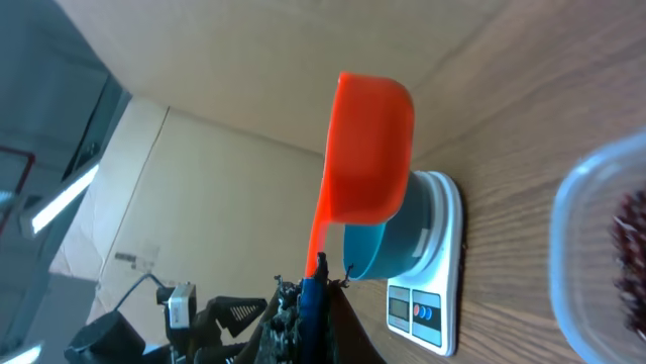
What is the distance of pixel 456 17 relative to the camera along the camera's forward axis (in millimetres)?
465

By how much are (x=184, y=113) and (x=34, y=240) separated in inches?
102.44

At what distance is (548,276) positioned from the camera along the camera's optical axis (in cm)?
26.6

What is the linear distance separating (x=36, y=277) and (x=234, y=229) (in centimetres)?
268.4

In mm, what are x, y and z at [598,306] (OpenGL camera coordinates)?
(147, -67, -172)

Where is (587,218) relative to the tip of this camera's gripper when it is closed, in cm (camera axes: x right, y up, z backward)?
(15.0, 1.3, -8.8)

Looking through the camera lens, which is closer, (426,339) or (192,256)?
(426,339)

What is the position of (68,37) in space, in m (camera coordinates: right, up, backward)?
(-2.261, 1.276, -2.910)

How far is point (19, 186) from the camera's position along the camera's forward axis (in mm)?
2642

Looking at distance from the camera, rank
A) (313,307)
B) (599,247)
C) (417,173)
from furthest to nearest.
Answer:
(417,173), (599,247), (313,307)

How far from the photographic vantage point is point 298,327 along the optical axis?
6.7 cm

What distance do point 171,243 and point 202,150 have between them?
1.105ft

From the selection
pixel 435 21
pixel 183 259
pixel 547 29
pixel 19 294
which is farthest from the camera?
pixel 19 294

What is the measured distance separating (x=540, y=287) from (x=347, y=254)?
0.835 feet

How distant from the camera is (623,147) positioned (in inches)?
6.39

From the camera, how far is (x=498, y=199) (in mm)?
345

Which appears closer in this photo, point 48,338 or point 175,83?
point 175,83

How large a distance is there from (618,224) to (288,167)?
1070mm

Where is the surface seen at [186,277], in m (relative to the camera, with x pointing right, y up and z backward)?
(-0.457, -0.330, -1.112)

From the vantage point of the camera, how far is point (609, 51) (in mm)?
266

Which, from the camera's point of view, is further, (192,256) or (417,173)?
(192,256)

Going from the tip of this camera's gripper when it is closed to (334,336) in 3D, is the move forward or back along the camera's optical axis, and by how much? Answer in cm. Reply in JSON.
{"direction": "back", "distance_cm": 3.2}

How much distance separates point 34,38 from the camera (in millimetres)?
2760

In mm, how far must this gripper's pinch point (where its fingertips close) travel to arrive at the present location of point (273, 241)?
1113

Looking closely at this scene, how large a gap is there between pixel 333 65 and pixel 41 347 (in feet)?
11.438

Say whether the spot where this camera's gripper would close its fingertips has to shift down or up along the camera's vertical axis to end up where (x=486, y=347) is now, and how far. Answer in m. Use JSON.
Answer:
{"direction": "down", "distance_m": 0.124}

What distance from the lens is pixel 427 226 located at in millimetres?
378
